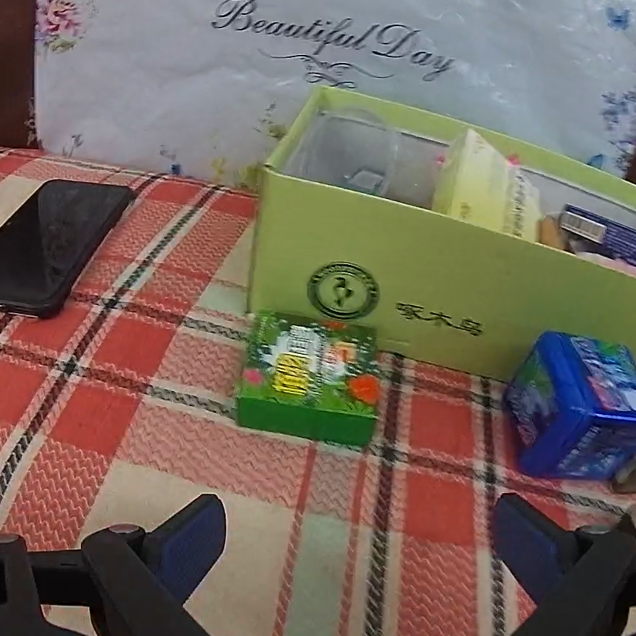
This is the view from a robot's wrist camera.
### Please compute the straight-line distance between the green leaf-printed box at [310, 376] and the black phone at [30, 266]. In millimetres, please. No need to be exact. Don't use digits.
One hundred seventy-six millimetres.

### Can you estimate how wide the green leaf-printed box at [310, 376] actually is (millimetres)? No need to be exact. Don't use digits.
Sixty-one millimetres.

